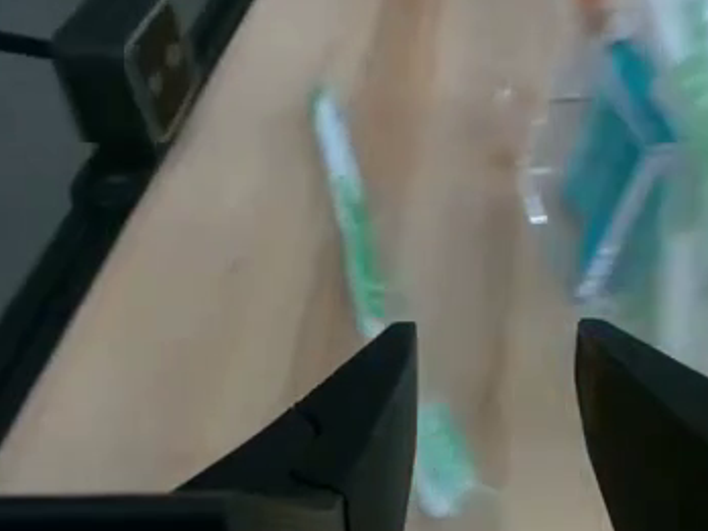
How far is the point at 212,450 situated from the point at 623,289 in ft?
0.471

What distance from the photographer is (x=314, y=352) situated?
21.7 cm

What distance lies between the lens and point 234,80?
300 mm

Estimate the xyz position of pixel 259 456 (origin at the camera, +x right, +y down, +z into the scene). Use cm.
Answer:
(-0.9, 1.9, 6.7)

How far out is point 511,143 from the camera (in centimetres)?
28.5

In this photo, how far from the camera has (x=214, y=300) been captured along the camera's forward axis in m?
0.229

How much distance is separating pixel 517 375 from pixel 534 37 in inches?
7.94

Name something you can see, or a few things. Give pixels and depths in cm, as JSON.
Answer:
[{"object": "toothbrush", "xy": [371, 312], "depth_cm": 22.2}]

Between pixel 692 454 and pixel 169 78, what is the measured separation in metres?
0.233

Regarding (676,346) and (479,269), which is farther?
(479,269)

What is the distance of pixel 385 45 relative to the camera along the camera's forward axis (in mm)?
324

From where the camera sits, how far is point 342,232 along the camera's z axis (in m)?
0.246

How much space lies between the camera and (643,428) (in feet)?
0.261

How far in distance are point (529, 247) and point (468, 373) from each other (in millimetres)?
62

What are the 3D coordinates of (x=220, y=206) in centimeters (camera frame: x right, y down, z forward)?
(-4.8, -2.2, 25.4)

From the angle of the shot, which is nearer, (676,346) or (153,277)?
(676,346)

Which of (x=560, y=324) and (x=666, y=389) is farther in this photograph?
(x=560, y=324)

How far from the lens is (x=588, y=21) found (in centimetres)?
35.0
